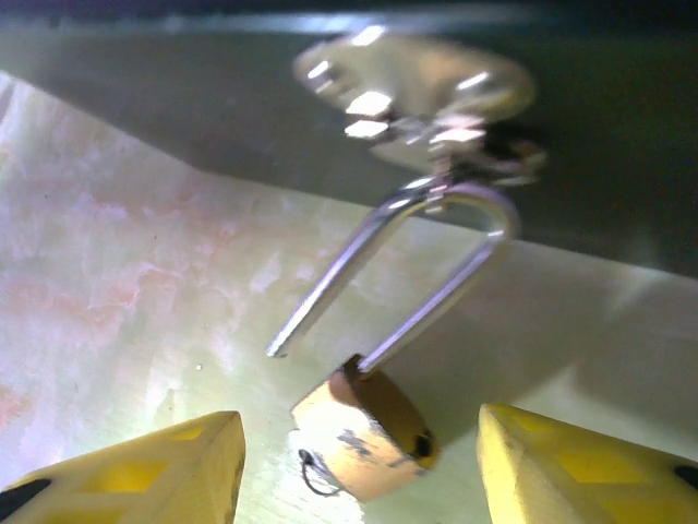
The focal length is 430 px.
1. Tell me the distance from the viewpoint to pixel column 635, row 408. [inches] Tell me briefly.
Pixel column 635, row 408 lies at roughly 3.6 in from the camera.
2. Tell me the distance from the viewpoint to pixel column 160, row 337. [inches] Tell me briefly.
Pixel column 160, row 337 lies at roughly 6.0 in from the camera.
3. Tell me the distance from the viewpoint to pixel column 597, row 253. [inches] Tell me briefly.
Pixel column 597, row 253 lies at roughly 3.8 in from the camera.
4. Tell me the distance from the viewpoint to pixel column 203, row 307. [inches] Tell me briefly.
Pixel column 203, row 307 lies at roughly 5.7 in from the camera.
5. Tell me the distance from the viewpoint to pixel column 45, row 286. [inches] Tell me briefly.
Pixel column 45, row 286 lies at roughly 7.3 in from the camera.
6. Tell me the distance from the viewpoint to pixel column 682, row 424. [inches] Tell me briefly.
Pixel column 682, row 424 lies at roughly 3.5 in from the camera.
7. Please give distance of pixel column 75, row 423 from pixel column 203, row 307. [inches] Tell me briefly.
The 3D distance between pixel column 75, row 423 and pixel column 203, row 307 comes to 2.9 in.
